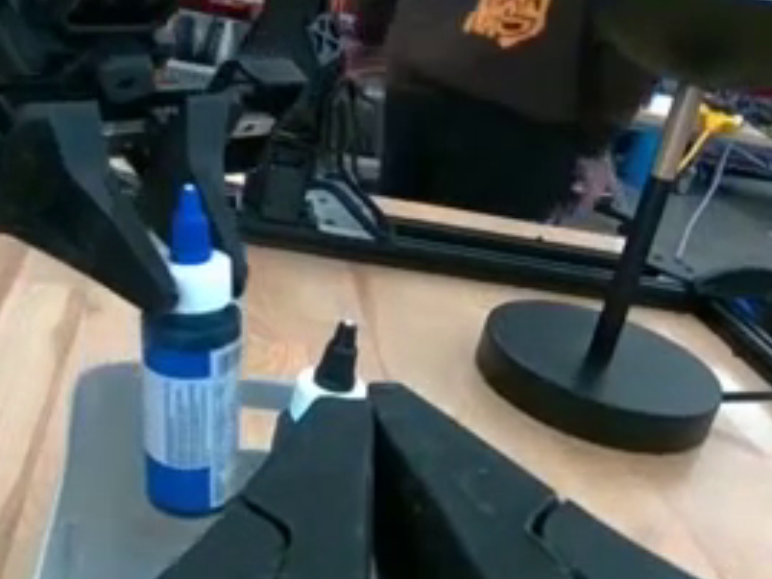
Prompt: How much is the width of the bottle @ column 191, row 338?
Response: Around 0.03 metres, I'd say.

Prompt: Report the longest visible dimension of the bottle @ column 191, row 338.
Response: That's around 0.12 metres.

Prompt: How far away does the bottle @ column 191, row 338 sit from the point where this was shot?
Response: 0.31 metres from the camera.

